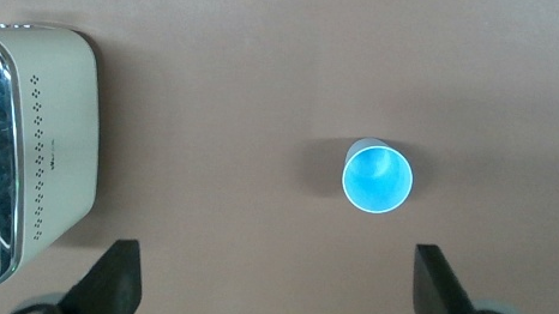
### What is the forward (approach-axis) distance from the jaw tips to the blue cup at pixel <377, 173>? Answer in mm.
415 mm or so.

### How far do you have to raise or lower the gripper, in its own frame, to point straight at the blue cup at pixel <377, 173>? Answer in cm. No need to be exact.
It's 7 cm down in the gripper's frame.

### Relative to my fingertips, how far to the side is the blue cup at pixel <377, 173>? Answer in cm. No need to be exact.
About 10 cm right.

